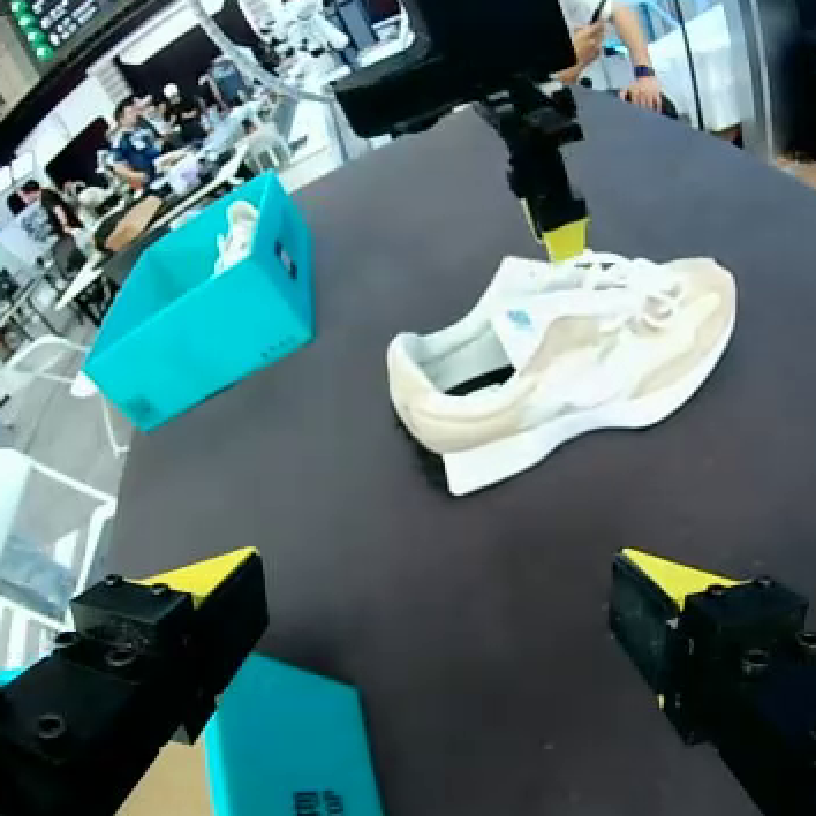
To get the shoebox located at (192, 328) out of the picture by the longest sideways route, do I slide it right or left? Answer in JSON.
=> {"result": "right"}
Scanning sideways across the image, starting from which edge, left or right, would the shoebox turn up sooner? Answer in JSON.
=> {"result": "left"}
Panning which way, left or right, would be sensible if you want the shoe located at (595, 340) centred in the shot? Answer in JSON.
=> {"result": "right"}
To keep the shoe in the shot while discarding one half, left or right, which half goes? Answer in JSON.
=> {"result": "left"}
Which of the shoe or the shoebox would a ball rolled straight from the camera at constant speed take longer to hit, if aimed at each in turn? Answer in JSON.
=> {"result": "the shoebox"}
